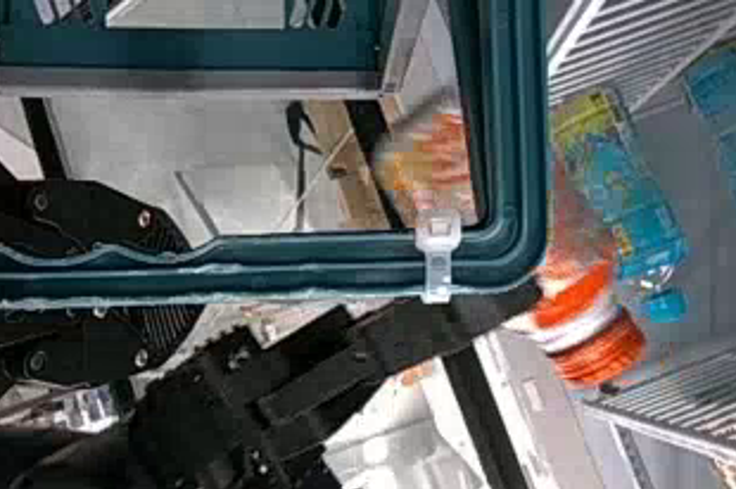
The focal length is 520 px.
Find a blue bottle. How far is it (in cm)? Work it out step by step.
Location: (589, 119)
Edge pixels: (577, 99), (679, 318)
Size in pixels = sqrt((679 - 577)^2 + (318 - 99)^2) = 242 px
Real size: about 20.1 cm
Depth = focal length * real size / size in pixels = 520 * 20.1 / 242 = 43.2 cm
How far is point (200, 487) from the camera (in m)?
0.33
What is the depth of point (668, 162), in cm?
58.9
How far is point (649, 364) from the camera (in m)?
0.56
